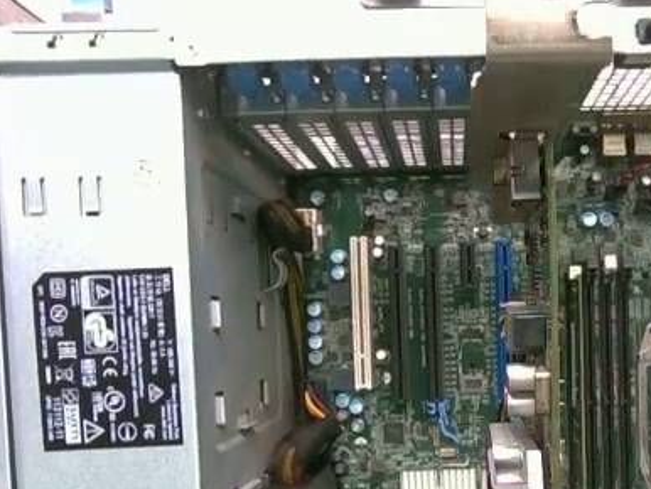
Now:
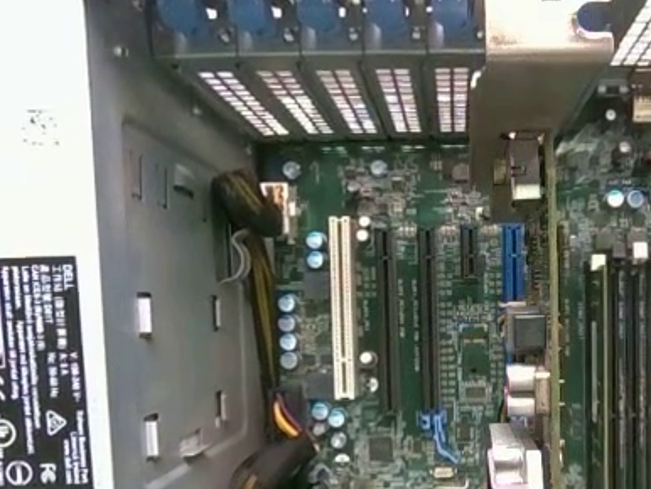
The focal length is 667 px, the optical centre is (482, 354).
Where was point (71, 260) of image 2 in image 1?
[169, 271]
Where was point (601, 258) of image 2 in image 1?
[577, 269]
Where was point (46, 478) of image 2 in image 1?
[147, 435]
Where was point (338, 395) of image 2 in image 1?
[358, 386]
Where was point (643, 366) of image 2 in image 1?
[615, 360]
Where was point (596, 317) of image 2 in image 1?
[574, 319]
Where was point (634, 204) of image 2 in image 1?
[606, 223]
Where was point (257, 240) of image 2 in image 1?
[291, 256]
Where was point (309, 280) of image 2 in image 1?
[333, 290]
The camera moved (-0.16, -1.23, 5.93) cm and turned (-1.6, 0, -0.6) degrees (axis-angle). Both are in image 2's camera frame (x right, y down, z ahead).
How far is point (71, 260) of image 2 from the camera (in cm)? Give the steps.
Match in image 1: (169, 271)
Lens distortion: small
Corrected for the turn = (169, 271) rotated by (1.6, 0, 0.6) degrees = (169, 249)
Shift in x = 169 - 71 = 98 px
Pixels from centre = 169 - 482 = -313 px
Depth = (focal length * move right - pixels from centre * move ahead) / shift = (667 * (-0.16) - (-313) * 5.93) / 98 = (-106.72 - (-1856.09)) / 98 = 1749.37 / 98 = 17.9 cm
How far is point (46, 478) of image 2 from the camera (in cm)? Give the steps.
Match in image 1: (147, 435)
Lens distortion: small
Corrected for the turn = (147, 435) rotated by (1.6, 0, 0.6) degrees = (147, 413)
Shift in x = 147 - 46 = 101 px
Pixels from centre = 147 - 482 = -335 px
Depth = (focal length * move right - pixels from centre * move ahead) / shift = (667 * (-0.16) - (-335) * 5.93) / 101 = (-106.72 - (-1986.55)) / 101 = 1879.83 / 101 = 18.6 cm
